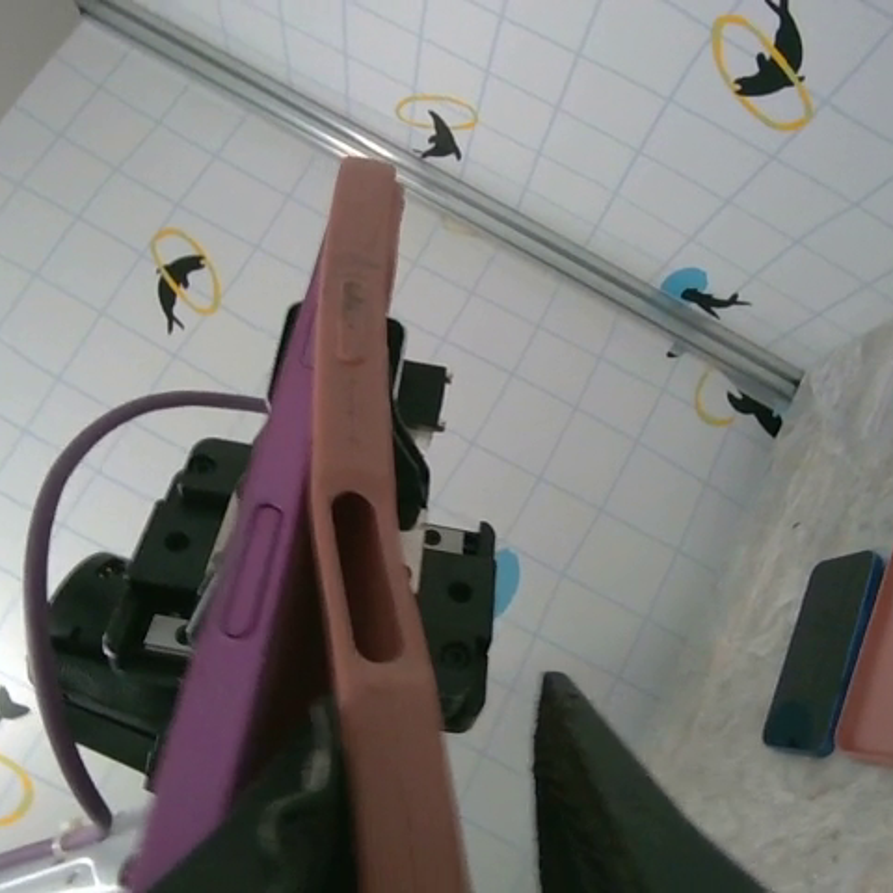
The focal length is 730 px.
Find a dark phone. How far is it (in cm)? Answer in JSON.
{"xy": [841, 590], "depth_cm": 51.2}
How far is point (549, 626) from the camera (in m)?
0.783
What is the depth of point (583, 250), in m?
0.842
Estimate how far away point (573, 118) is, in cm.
66.9
